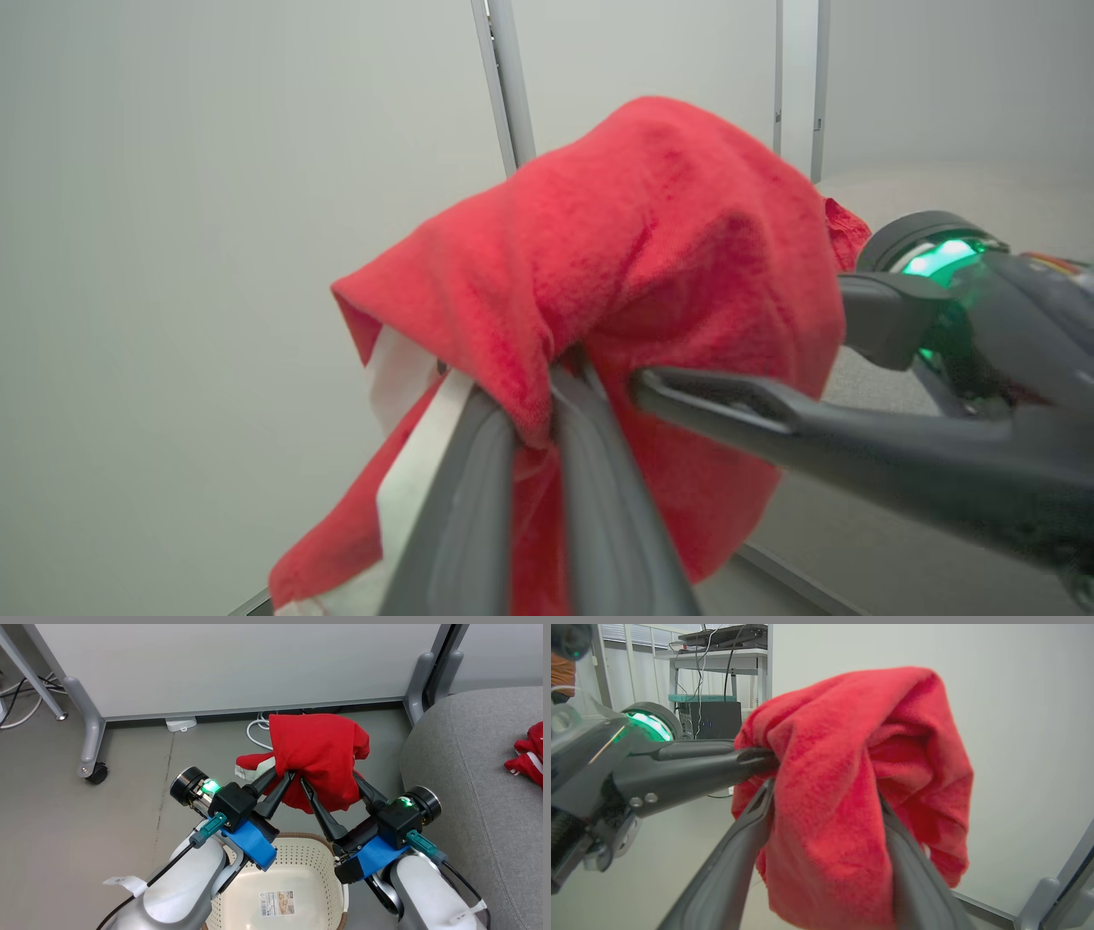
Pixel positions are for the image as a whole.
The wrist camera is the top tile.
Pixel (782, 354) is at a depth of 9.0 centimetres.
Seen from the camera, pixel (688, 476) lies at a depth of 10.5 centimetres.
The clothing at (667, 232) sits 8.8 centimetres from the camera.
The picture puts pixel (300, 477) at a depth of 60.8 centimetres.
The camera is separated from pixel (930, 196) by 73.3 centimetres.
